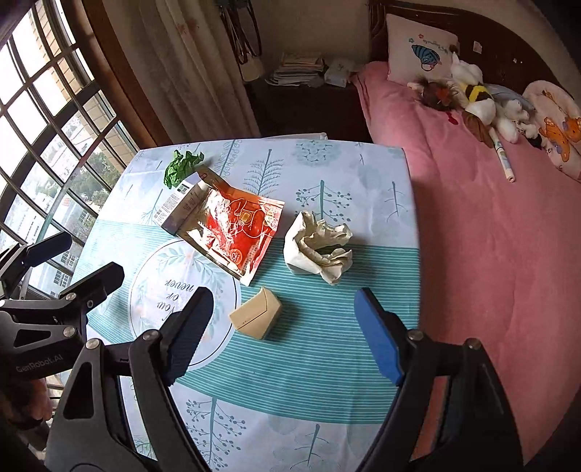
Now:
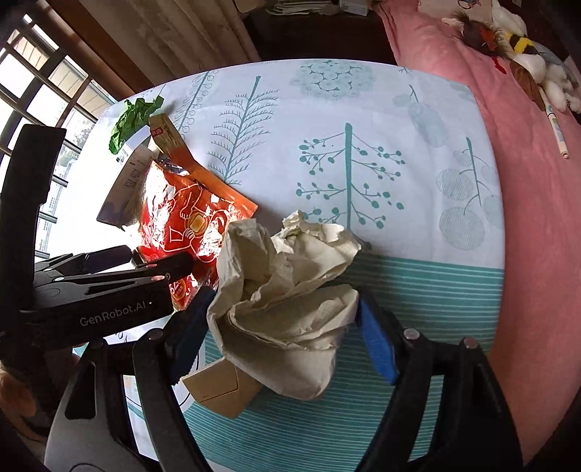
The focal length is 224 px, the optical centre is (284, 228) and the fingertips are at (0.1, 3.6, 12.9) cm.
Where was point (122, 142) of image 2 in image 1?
[178, 179]
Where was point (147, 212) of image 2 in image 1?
[211, 217]
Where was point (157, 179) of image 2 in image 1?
[216, 197]
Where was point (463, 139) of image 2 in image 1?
[390, 182]
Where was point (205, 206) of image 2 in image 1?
[250, 208]
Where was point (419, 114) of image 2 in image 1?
[363, 171]
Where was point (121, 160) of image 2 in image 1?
[182, 190]
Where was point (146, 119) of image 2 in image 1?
[194, 167]
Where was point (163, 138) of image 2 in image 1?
[209, 179]
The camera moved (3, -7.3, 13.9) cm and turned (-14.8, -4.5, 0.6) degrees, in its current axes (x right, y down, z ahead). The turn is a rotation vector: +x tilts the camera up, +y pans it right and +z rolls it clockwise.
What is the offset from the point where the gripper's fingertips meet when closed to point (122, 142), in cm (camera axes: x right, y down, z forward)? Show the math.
Same point in image 1: (178, 179)
Lens distortion: too large to triangulate
Depth by eye ≈ 19.8 cm
Right of the camera ≈ -19.3 cm
Down from the camera ≈ -10.2 cm
From the fingertips = (right, down, depth) - fingertips = (-19.3, -10.2, 19.8) - (0.1, 3.6, 12.9) = (-19.4, -13.8, 6.9) cm
Between the fingers? no
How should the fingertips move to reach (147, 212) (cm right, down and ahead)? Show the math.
Same point in image 1: (211, 217)
Lens distortion: too large to triangulate
Depth by eye ≈ 17.0 cm
Right of the camera ≈ -12.1 cm
Down from the camera ≈ -1.4 cm
From the fingertips = (right, down, depth) - fingertips = (-12.1, -1.4, 17.0) - (0.1, 3.6, 12.9) = (-12.2, -5.0, 4.1) cm
Between the fingers? no
